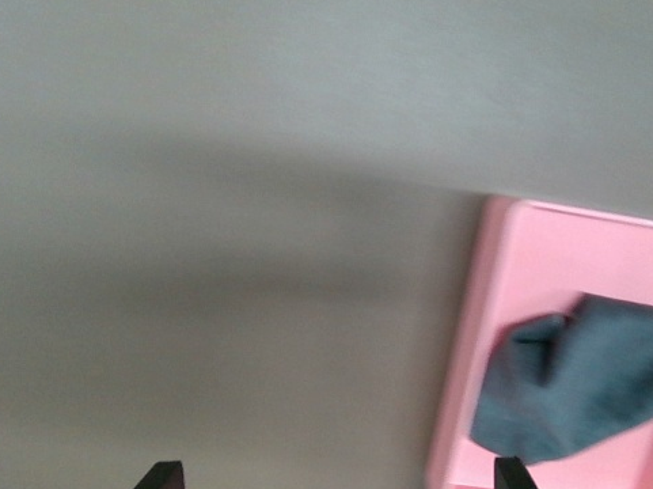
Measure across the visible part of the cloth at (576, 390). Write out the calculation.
Actual size ≈ 12.9 cm
Opposite edges: (544, 318), (599, 442)
Size in the image = √((599 - 544)² + (442 - 318)²) = 136 px
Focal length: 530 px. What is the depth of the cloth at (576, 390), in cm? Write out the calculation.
Distance from the camera = focal length × actual size / size in the image = 530 × 12.9 / 136 = 50.3 cm
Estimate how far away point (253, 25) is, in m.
0.42
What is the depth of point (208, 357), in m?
0.50
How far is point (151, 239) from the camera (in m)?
0.47
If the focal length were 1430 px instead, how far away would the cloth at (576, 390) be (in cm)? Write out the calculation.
Distance from the camera = focal length × actual size / size in the image = 1430 × 12.9 / 136 = 135.6 cm
